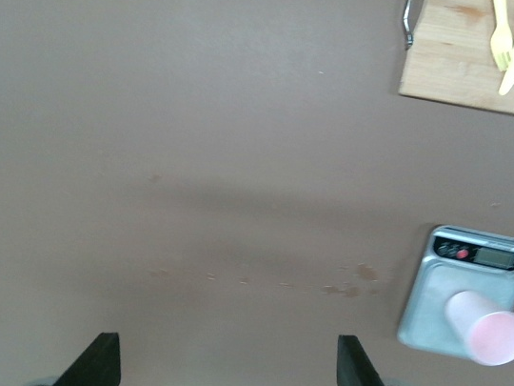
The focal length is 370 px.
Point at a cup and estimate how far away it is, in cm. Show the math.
Location: (494, 335)
Opposite edges: (470, 356), (497, 305)
Apparent span = √((497 - 470)² + (356 - 305)²) = 58 px
Actual span ≈ 7.6 cm
Depth = focal length × actual span / apparent span = 370 × 7.6 / 58 = 48.5 cm
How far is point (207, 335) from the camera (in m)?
0.622
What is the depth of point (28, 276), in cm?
60.7
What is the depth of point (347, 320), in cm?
60.6
